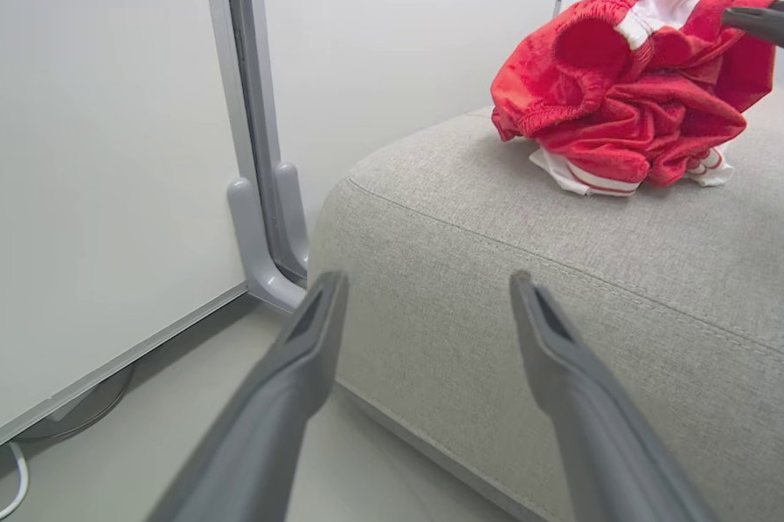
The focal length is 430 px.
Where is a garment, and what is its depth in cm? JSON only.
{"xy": [627, 85], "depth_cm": 28.6}
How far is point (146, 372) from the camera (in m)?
0.593
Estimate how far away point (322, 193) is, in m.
0.741
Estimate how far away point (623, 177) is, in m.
0.301
